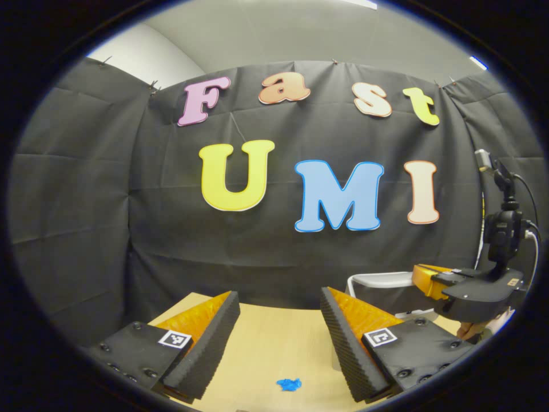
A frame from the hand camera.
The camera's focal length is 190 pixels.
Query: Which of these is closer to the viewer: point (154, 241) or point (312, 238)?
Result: Between point (154, 241) and point (312, 238), the one that comes first in depth is point (312, 238).
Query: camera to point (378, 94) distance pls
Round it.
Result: The z-distance from the camera to point (378, 94) is 60 cm.
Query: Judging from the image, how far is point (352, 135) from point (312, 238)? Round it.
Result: The direct distance between point (352, 135) and point (312, 238) works out to 50 cm.
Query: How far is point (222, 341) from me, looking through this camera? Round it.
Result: Point (222, 341) is at a depth of 8 cm.
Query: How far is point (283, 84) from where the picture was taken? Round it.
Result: The z-distance from the camera to point (283, 84) is 68 cm.
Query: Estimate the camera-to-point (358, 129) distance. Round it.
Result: The distance between the lens and point (358, 129) is 63 cm.
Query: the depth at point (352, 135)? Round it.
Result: Point (352, 135) appears at a camera distance of 64 cm.
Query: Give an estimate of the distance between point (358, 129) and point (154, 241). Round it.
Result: The real-world distance between point (358, 129) and point (154, 241) is approximately 113 cm.
